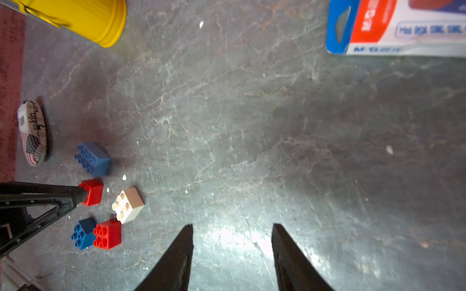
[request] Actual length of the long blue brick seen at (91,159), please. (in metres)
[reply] ~0.071 m.
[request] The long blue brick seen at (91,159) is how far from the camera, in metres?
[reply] ~0.266 m.
